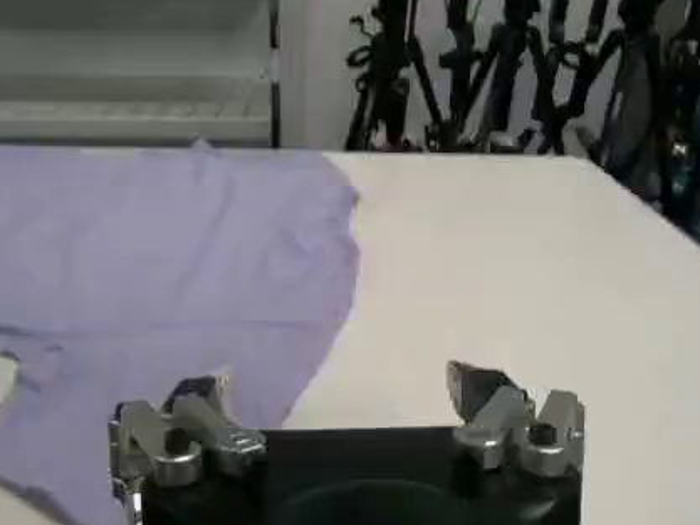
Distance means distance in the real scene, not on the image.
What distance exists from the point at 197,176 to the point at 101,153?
0.17 meters

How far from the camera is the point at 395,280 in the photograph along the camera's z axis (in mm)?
470

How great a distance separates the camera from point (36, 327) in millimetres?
386

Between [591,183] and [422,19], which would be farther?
[422,19]

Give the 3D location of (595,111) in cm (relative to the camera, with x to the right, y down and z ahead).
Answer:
(69.3, -42.7, 159.4)

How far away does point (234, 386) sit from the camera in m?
0.35

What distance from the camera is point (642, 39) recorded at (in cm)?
120.6

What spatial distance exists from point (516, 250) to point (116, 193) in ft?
1.41

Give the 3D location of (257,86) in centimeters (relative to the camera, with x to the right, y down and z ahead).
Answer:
(-22.9, -43.5, 136.5)

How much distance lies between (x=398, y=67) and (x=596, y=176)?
1.715ft

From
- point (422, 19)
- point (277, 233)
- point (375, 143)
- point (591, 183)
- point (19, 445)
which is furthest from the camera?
point (422, 19)

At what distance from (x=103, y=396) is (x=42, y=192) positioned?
37.8cm

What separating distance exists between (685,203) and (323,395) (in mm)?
1326

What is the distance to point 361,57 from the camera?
54.08 inches

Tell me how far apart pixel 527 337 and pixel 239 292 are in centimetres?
22.2

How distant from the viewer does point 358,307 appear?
43.2cm

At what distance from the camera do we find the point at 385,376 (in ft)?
1.19

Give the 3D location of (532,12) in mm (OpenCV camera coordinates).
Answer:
(384, -526, 1180)

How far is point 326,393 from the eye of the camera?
0.35m

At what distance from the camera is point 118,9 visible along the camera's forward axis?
4.380 ft

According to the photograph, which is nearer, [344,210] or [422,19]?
[344,210]

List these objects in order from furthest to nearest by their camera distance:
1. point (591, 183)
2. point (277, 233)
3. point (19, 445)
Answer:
1. point (591, 183)
2. point (277, 233)
3. point (19, 445)

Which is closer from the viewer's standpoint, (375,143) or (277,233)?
(277,233)
